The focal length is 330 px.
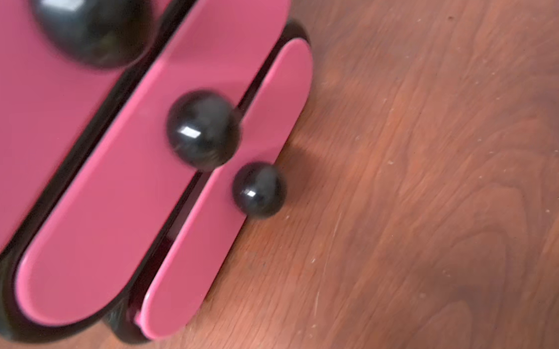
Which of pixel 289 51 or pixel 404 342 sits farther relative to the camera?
pixel 289 51

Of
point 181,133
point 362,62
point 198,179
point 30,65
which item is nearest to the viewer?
point 30,65

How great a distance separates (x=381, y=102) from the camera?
22.1 centimetres

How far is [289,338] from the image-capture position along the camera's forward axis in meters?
0.179

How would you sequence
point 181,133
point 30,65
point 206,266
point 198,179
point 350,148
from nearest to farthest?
point 30,65 → point 181,133 → point 198,179 → point 206,266 → point 350,148

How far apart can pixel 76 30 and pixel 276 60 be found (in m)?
0.113

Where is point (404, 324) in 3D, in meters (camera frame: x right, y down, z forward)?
(0.062, 0.070, 0.167)

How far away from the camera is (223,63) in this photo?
147 millimetres

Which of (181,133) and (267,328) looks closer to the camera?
(181,133)

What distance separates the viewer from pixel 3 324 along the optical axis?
0.104 meters

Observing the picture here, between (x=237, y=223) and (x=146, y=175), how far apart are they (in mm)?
76

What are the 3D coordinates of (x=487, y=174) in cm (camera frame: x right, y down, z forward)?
(11.2, 0.1, 18.6)

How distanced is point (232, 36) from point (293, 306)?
133mm

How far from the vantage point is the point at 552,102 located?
191 millimetres

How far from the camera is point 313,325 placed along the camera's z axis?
17.9 centimetres

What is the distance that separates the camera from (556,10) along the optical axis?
0.213 meters

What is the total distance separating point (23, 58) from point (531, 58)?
248 mm

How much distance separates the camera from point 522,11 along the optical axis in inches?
8.63

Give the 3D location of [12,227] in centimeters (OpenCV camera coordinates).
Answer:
(-7.9, 1.5, 9.5)

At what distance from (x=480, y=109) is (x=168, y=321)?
205 millimetres

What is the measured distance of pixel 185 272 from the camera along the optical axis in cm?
16.6

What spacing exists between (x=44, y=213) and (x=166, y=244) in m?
0.059

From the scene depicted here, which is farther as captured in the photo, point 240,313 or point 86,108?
point 240,313
